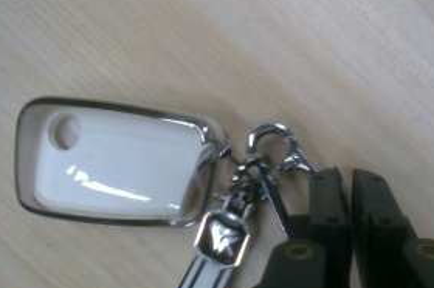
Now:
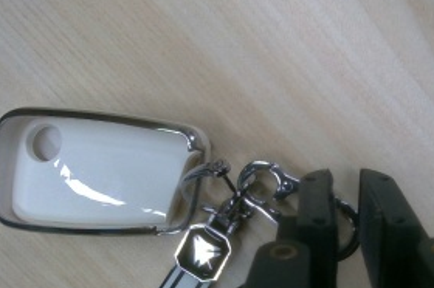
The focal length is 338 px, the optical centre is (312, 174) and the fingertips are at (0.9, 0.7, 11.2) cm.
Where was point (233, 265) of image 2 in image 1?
[253, 248]
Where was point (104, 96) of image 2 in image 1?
[125, 83]
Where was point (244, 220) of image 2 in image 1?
[259, 202]
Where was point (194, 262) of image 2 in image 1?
[213, 250]
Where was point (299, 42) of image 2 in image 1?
[316, 4]
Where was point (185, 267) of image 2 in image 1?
[206, 253]
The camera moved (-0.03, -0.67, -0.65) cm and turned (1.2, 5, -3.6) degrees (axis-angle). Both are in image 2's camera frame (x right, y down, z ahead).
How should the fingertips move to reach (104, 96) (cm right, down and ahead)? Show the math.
Same point in image 1: (125, 83)
Lens distortion: small
Without the rotation = (125, 83) rotated by (-1.2, -5, 3.6) degrees = (92, 73)
Shift in y = 73 - 96 = -23 px
Pixels from centre = 73 - 174 = -101 px
Depth = (focal length * move down - pixels from centre * move ahead) / shift = (338 * (-0.67) - (-101) * (-0.65)) / (-23) = (-226.46 - 65.65) / (-23) = -292.11 / (-23) = 12.7 cm
Right of the camera = (x - centre x) * depth / focal length = (104 - 312) * 12.7 / 338 = -7.8 cm
Down from the camera = (y - centre y) * depth / focal length = (96 - 174) * 12.7 / 338 = -2.9 cm
From the fingertips = (right, down, depth) - fingertips = (-7.8, -2.9, 12.7) - (0.9, 0.7, 11.2) = (-8.7, -3.6, 1.5) cm
Is that point where the fingertips would close? no
